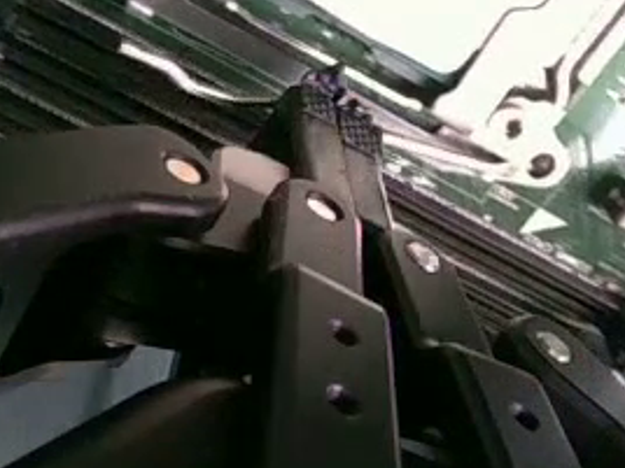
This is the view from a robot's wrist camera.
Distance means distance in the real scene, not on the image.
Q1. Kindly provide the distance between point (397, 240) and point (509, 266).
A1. 6.7 cm.

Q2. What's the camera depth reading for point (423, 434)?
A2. 10.0 cm.

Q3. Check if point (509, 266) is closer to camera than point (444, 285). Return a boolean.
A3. False

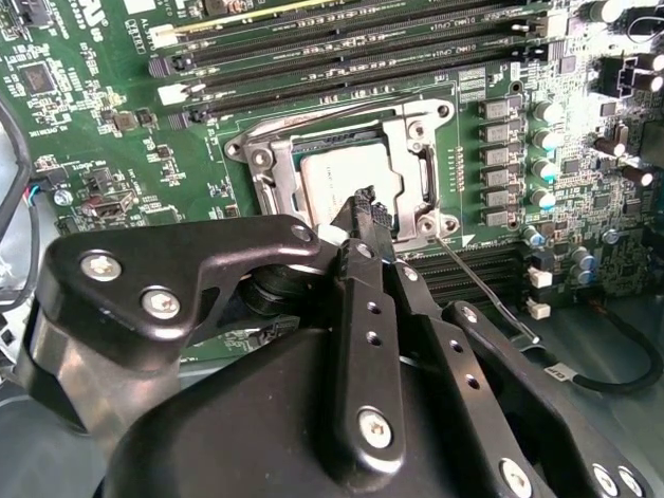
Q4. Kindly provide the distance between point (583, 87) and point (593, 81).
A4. 0.5 cm.

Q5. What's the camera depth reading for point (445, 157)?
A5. 19.2 cm.

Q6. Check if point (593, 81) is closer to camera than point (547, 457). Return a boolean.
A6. False

